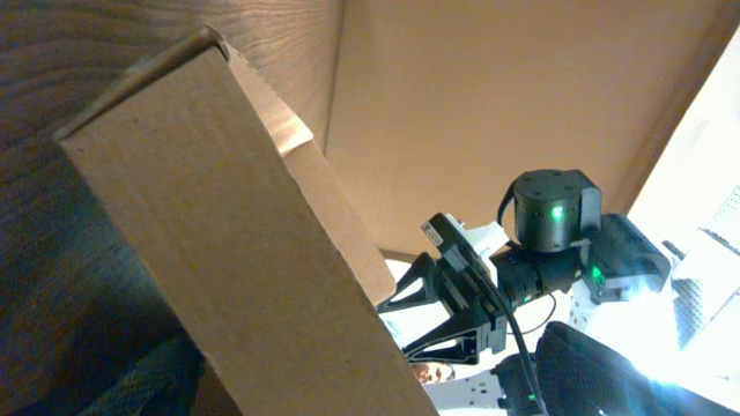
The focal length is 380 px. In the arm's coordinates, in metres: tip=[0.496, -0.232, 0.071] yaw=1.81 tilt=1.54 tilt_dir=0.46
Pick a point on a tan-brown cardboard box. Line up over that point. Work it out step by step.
Tan-brown cardboard box: pixel (191, 149)
Spot straight below the gripper: (34, 291)
Gap right in the picture ~ 0.043 m
Gap up in the picture ~ 0.011 m
Picture right, in the arm's axes = (cos(yaw), sin(yaw)) = (cos(1.81), sin(1.81)) = (-0.237, 0.972)
Picture up, in the arm's axes = (-sin(yaw), cos(yaw)) = (-0.972, -0.237)
Move = gap right * picture right + gap up * picture up = 0.043 * (-0.237, 0.972) + 0.011 * (-0.972, -0.237) = (-0.021, 0.039) m
New position = tip + move = (0.496, -0.232) + (-0.021, 0.039) = (0.475, -0.193) m
Length of the move = sqrt((-0.021)**2 + 0.039**2) = 0.044 m
Lined up before the move (within 0.02 m)? 0.044 >= 0.02, so no
